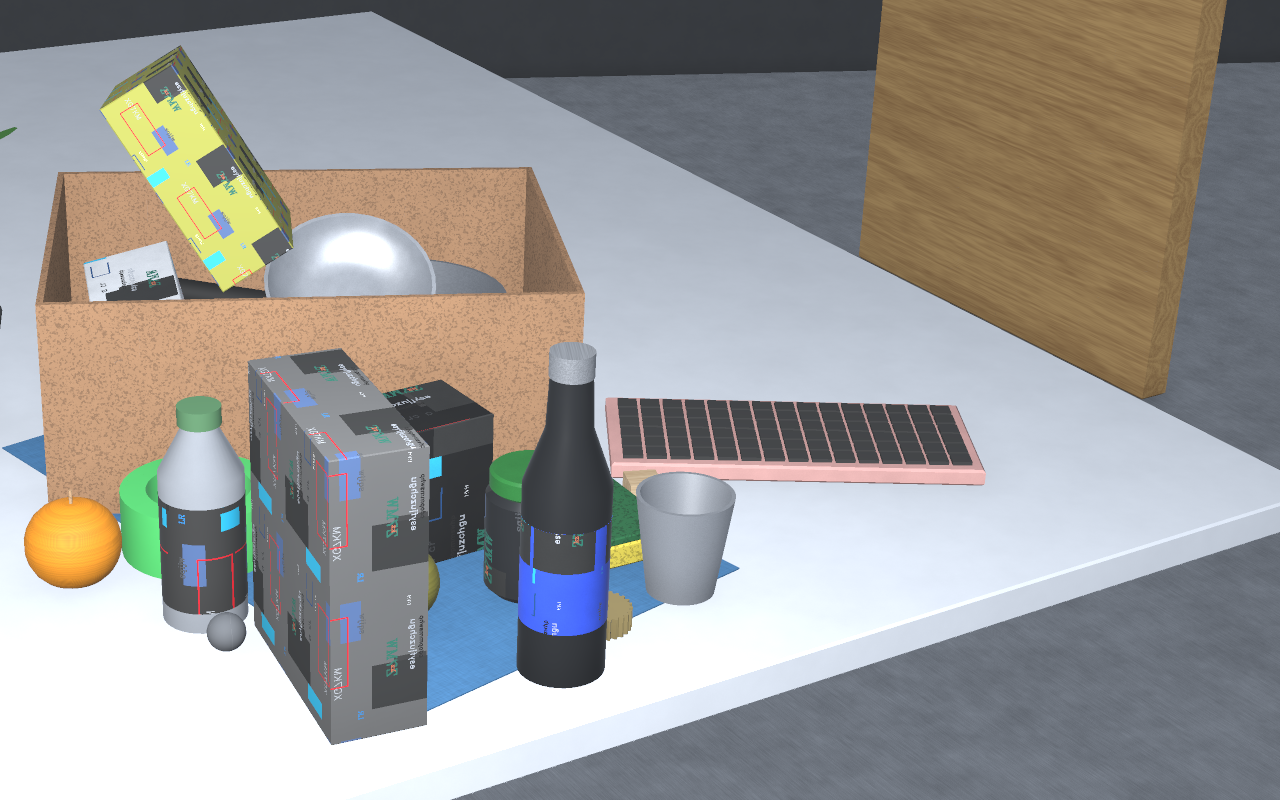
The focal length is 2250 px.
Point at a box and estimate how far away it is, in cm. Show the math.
Location: (200, 168)
Opposite edges: (136, 73), (265, 265)
Apparent size = √((265 − 136)² + (265 − 73)²) = 231 px
Actual size ≈ 17.7 cm
Depth = focal length × actual size / apparent size = 2250 × 17.7 / 231 = 172.4 cm
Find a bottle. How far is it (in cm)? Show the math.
Location: (202, 521)
Opposite edges: (198, 396), (206, 633)
Apparent size = √((206 − 198)² + (633 − 396)²) = 237 px
Actual size ≈ 16.6 cm
Depth = focal length × actual size / apparent size = 2250 × 16.6 / 237 = 157.6 cm
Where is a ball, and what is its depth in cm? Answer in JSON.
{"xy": [226, 631], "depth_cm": 150.3}
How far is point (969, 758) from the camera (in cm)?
263.7
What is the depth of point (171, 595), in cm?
153.3
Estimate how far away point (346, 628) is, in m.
1.388
